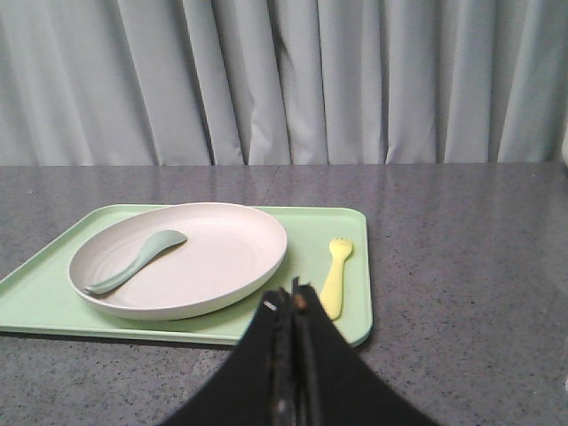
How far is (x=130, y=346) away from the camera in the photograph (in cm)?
37.7

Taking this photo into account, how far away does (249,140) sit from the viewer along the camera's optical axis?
0.83m

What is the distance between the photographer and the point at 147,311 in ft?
1.21

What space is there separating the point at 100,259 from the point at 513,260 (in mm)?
447

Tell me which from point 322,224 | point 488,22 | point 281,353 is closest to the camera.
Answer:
point 281,353

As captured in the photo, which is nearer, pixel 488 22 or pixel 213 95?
pixel 488 22

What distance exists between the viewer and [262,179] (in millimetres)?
752

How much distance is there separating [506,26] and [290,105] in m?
0.36

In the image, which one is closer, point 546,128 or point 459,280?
point 459,280

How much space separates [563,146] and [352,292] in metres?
0.48

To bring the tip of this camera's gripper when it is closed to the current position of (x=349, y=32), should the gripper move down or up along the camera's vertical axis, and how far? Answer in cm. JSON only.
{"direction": "up", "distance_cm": 31.2}

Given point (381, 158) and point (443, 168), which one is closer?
point (443, 168)

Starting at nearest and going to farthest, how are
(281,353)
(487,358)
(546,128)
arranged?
(281,353) → (487,358) → (546,128)

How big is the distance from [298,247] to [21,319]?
29.0cm

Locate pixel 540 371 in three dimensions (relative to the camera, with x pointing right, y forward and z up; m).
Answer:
(0.192, 0.326, -0.125)

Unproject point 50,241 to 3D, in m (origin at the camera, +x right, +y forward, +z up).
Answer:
(-0.299, 0.571, -0.051)

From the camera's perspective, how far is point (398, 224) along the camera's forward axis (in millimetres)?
564

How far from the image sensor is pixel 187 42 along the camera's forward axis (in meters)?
0.77

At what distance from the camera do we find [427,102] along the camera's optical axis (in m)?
0.75

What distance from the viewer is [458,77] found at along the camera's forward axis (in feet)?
2.37

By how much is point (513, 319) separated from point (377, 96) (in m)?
0.48

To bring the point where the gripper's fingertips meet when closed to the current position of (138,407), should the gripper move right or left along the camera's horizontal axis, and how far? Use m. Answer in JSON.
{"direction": "left", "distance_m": 0.105}

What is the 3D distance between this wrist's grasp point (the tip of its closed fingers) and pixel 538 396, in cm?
27.8

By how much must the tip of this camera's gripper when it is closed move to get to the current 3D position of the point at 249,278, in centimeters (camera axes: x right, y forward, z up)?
(-3.6, 33.8, -4.7)

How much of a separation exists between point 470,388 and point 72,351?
319 millimetres

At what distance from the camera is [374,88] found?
756mm

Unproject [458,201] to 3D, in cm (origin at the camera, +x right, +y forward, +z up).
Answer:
(25.0, 62.0, 0.1)
